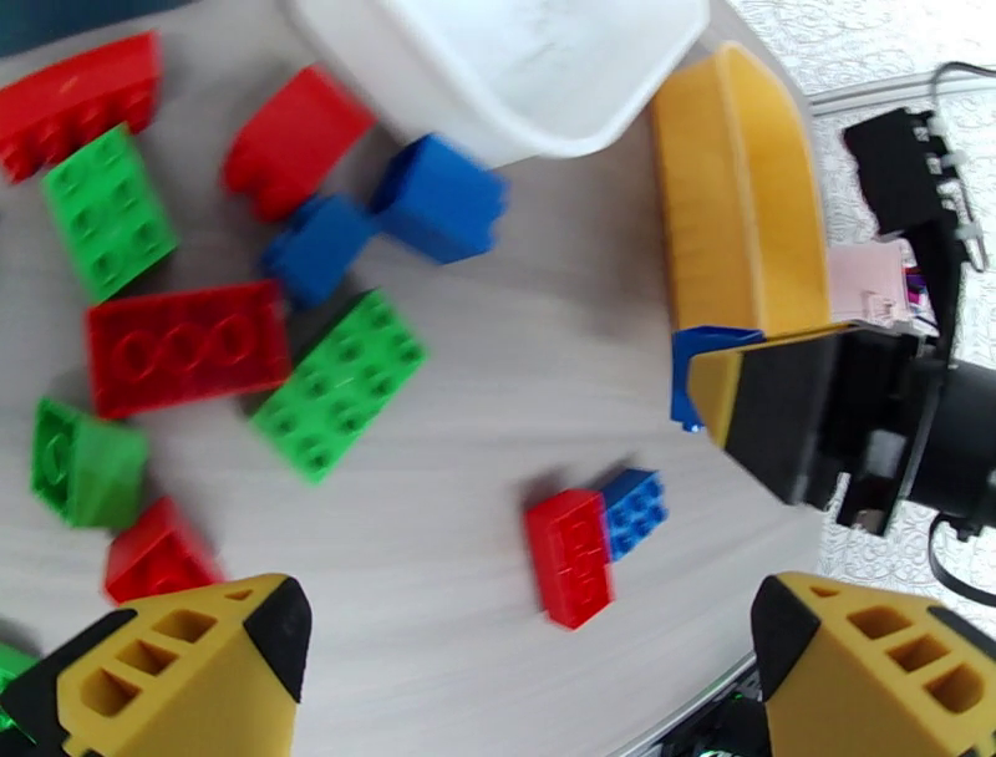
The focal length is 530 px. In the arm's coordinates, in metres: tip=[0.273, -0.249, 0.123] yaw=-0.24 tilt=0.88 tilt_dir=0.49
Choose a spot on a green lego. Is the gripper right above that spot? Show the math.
Green lego: pixel (340, 387)
Where the gripper would land: (309, 514)
Gap right in the image ≈ 0.005 m
Gap up in the image ≈ 0.046 m
Image right, in the arm's axes = (cos(yaw), sin(yaw)) = (cos(-0.24), sin(-0.24)) = (0.971, -0.238)
Image up, in the arm's axes = (-sin(yaw), cos(yaw)) = (0.238, 0.971)
Move = gap right × image right + gap up × image up = 0.005 × (0.971, -0.238) + 0.046 × (0.238, 0.971) = (0.016, 0.043) m
New position = tip + move = (0.273, -0.249) + (0.016, 0.043) = (0.289, -0.206) m
Length of the move = √(0.016² + 0.043²) = 0.046 m
Lined up (within 0.02 m)? 0.046 ≥ 0.02, so no
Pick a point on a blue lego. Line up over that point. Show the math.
Blue lego: pixel (441, 203)
Where the gripper would land: (309, 514)
Gap right in the image ≈ 0.033 m
Gap up in the image ≈ 0.110 m
Image right, in the arm's axes = (cos(yaw), sin(yaw)) = (cos(-0.24), sin(-0.24)) = (0.971, -0.238)
Image up, in the arm's axes = (-sin(yaw), cos(yaw)) = (0.238, 0.971)
Move = gap right × image right + gap up × image up = 0.033 × (0.971, -0.238) + 0.110 × (0.238, 0.971) = (0.058, 0.099) m
New position = tip + move = (0.273, -0.249) + (0.058, 0.099) = (0.331, -0.150) m
Length of the move = √(0.058² + 0.099²) = 0.115 m
Lined up to begin with (within 0.02 m)? 0.115 ≥ 0.02, so no
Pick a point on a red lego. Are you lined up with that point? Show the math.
Red lego: pixel (163, 350)
Where the gripper would land: (309, 514)
Gap right in the image ≈ -0.055 m
Gap up in the image ≈ 0.055 m
Image right, in the arm's axes = (cos(yaw), sin(yaw)) = (cos(-0.24), sin(-0.24)) = (0.971, -0.238)
Image up, in the arm's axes = (-sin(yaw), cos(yaw)) = (0.238, 0.971)
Move = gap right × image right + gap up × image up = -0.055 × (0.971, -0.238) + 0.055 × (0.238, 0.971) = (-0.040, 0.066) m
New position = tip + move = (0.273, -0.249) + (-0.040, 0.066) = (0.233, -0.183) m
Length of the move = √((-0.040)² + 0.066²) = 0.077 m
Lined up (within 0.02 m)? 0.077 ≥ 0.02, so no
